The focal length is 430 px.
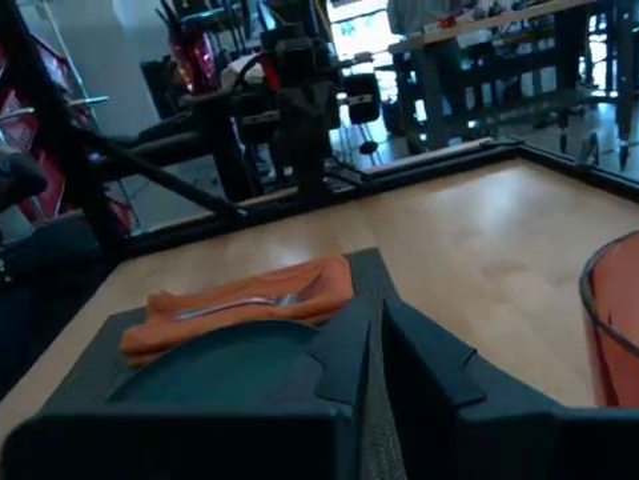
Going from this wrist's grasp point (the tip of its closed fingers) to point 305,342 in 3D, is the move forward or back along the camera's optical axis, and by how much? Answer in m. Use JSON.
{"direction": "forward", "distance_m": 0.241}

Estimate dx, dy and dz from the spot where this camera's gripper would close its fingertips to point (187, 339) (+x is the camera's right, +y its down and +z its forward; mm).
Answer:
(-140, 75, 305)

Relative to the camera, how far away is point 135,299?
0.608 m

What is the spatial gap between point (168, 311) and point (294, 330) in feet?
0.671

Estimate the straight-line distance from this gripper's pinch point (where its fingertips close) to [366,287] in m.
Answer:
0.360

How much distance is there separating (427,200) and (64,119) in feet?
1.927

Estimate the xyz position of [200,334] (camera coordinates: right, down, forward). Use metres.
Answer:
(-0.113, 0.090, 0.415)

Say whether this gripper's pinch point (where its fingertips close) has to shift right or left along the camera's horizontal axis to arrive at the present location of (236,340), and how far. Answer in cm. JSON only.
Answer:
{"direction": "left", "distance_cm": 8.7}

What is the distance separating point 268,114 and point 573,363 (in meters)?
0.441

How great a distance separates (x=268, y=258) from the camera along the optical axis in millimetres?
625

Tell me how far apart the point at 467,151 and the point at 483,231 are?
347 mm

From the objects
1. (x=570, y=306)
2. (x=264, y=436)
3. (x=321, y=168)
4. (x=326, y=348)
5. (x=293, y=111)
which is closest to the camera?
(x=264, y=436)

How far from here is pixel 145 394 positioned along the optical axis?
0.352m

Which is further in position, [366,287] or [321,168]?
[321,168]

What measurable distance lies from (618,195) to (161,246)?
719 millimetres

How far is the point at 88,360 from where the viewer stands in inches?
18.62

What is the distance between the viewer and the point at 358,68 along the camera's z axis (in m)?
0.578

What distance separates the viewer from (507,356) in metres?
0.312

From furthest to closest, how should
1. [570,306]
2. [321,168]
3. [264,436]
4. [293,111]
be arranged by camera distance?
[321,168] → [293,111] → [570,306] → [264,436]

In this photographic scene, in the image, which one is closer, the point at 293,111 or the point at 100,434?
the point at 100,434

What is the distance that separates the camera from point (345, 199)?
79.6 cm

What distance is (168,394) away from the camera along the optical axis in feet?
1.142

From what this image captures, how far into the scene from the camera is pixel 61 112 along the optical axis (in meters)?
0.685

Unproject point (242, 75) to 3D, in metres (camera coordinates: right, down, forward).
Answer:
(-0.105, -0.226, 0.598)

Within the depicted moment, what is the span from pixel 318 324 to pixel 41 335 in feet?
1.338

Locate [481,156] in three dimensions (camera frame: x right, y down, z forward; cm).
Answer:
(29.7, -15.2, 78.2)

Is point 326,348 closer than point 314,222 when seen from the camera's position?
Yes
